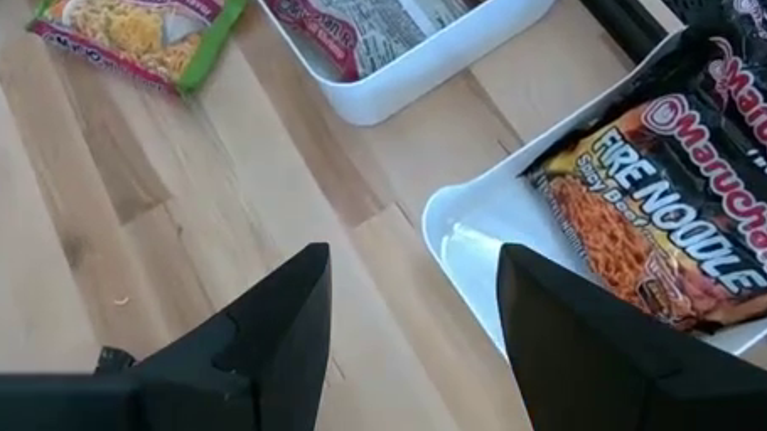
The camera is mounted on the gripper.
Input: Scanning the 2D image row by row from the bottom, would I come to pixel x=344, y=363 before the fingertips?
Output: Yes.
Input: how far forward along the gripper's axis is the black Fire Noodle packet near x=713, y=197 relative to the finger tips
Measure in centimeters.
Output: Roughly 14.2 centimeters ahead of the tips.
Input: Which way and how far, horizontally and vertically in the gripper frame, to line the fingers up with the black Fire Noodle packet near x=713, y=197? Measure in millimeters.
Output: Shift 152 millimeters to the right and 45 millimeters down.
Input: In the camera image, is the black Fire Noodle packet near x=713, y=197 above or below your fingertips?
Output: The black Fire Noodle packet near x=713, y=197 appears above the fingertips in the camera image.
